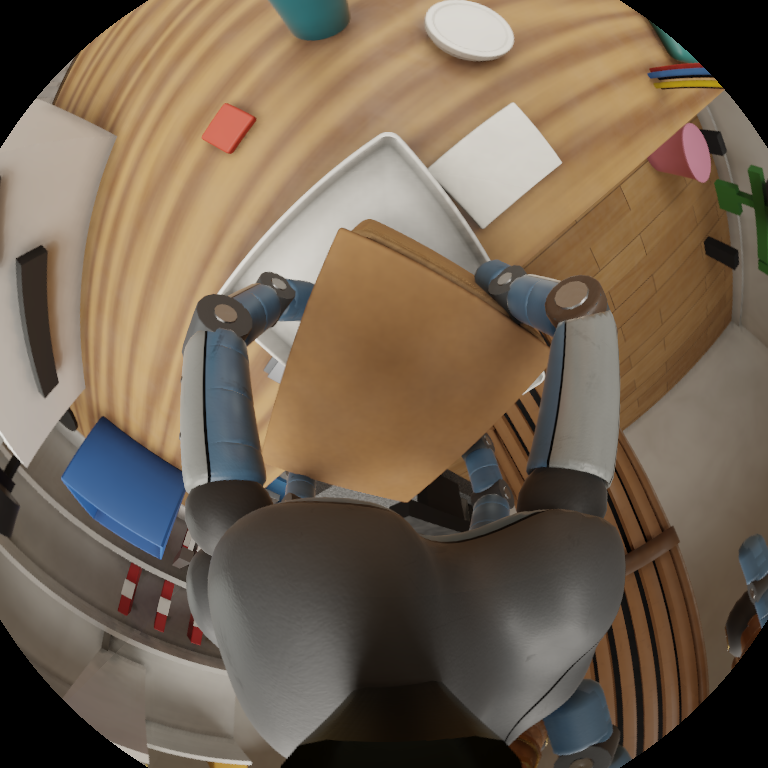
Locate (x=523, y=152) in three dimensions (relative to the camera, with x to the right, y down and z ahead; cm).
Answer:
(11.6, -19.3, 14.6)

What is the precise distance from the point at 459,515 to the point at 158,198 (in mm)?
972

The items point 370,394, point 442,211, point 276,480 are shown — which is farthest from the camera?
point 276,480

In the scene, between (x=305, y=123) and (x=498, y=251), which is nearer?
(x=305, y=123)

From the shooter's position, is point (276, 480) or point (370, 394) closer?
point (370, 394)

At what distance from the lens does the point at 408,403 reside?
137 mm

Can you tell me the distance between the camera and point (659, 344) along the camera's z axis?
1.07m

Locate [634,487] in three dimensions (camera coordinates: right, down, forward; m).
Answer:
(0.558, 0.230, 0.389)

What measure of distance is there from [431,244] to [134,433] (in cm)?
62.8

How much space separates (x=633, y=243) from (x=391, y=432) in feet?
4.81

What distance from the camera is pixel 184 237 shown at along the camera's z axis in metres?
0.19

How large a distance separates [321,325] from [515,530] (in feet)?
0.33

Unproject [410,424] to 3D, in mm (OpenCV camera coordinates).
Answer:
(14, 22, 146)

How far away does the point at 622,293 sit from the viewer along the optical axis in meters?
0.92

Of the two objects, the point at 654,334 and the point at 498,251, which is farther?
the point at 654,334

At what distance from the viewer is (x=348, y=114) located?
139mm

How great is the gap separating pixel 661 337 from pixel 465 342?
195.0cm

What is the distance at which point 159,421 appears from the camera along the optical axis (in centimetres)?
36.0

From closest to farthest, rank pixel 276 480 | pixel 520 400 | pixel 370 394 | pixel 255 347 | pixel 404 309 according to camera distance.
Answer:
pixel 404 309, pixel 370 394, pixel 255 347, pixel 520 400, pixel 276 480

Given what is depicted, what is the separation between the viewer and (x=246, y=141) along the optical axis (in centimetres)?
14.4

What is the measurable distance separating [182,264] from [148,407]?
0.931 ft

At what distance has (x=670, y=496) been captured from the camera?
3.247 feet

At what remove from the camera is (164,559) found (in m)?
0.99
